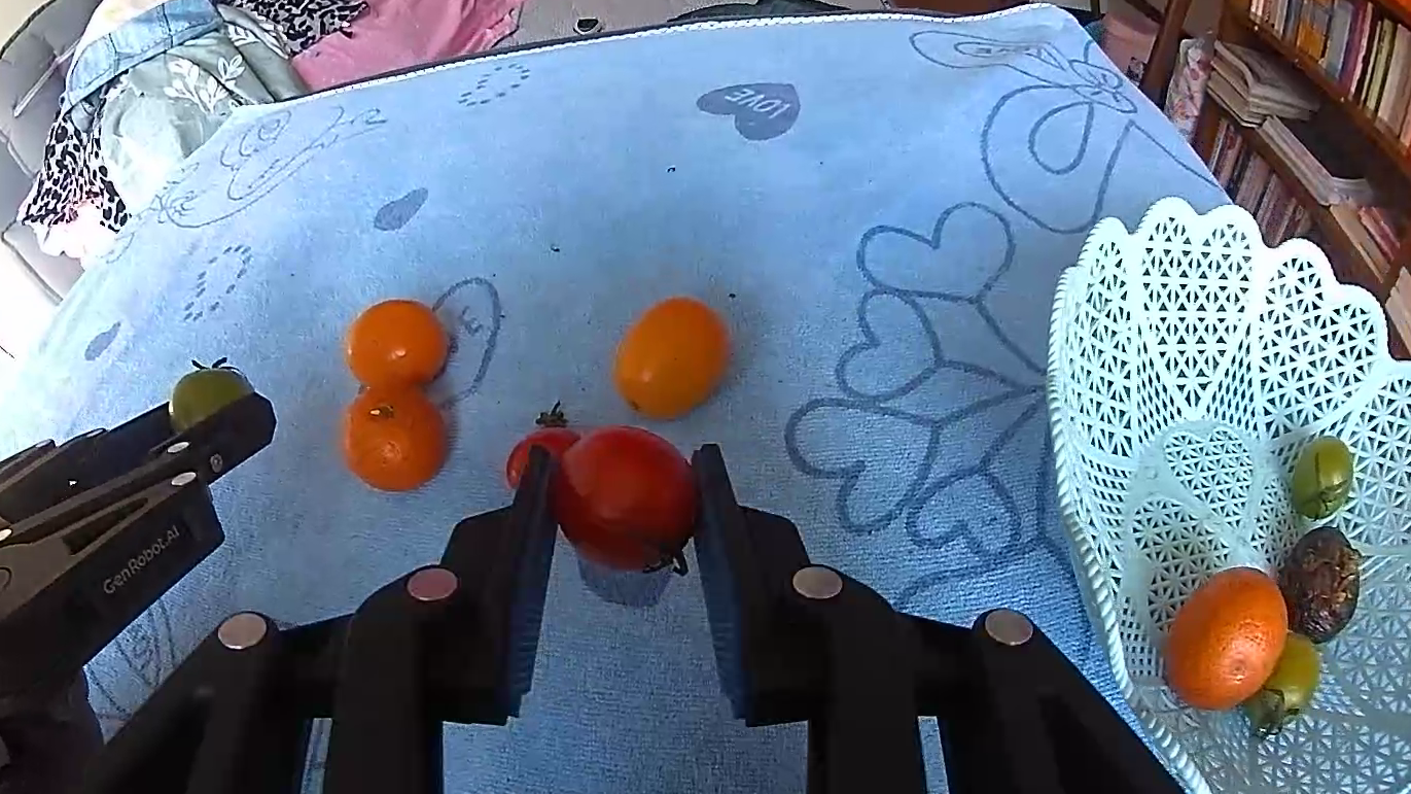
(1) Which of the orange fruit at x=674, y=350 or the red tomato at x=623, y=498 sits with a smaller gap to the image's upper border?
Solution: The orange fruit
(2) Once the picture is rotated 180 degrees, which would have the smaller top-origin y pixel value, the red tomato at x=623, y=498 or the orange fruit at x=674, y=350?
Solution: The red tomato
